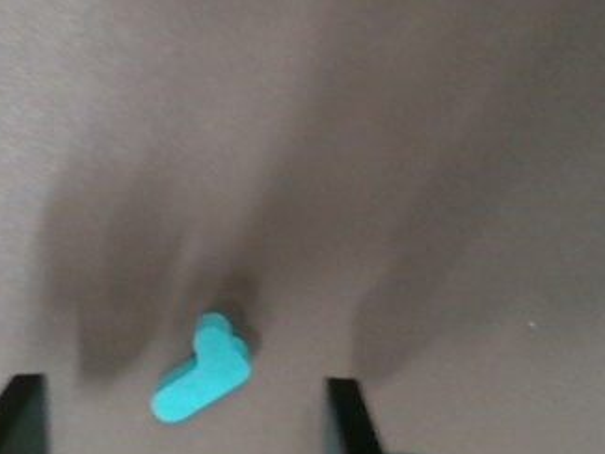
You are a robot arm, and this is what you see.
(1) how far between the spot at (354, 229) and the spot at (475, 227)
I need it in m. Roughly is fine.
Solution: 0.03 m
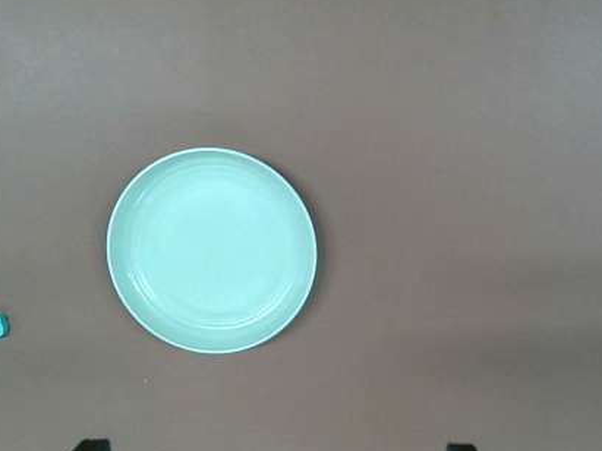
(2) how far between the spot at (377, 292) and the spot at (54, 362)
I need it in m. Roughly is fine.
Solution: 0.34 m
